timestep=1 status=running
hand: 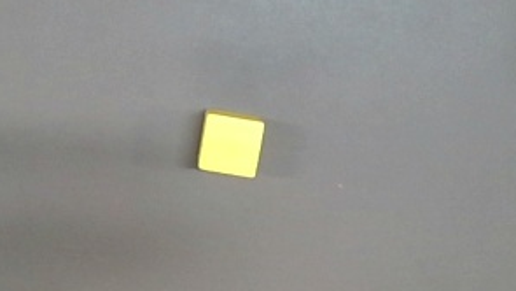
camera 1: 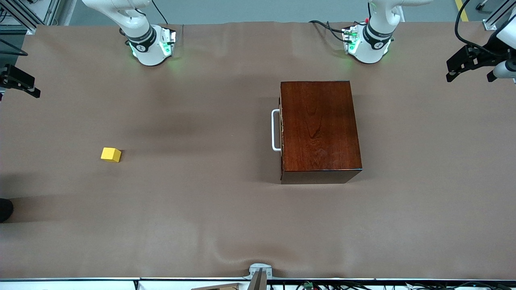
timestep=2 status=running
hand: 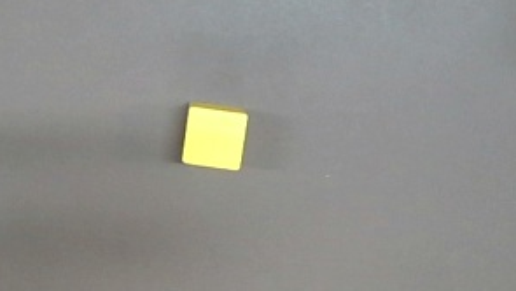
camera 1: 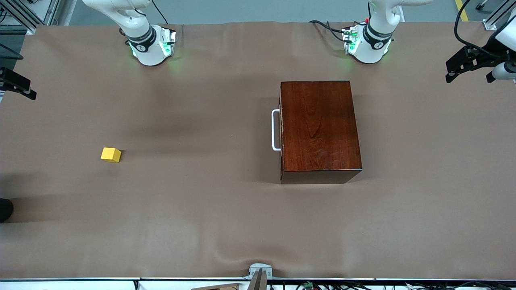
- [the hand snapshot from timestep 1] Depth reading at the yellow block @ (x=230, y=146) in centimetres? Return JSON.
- {"value_cm": 58.0}
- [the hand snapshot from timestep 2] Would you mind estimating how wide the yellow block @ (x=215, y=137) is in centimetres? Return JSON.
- {"value_cm": 5.5}
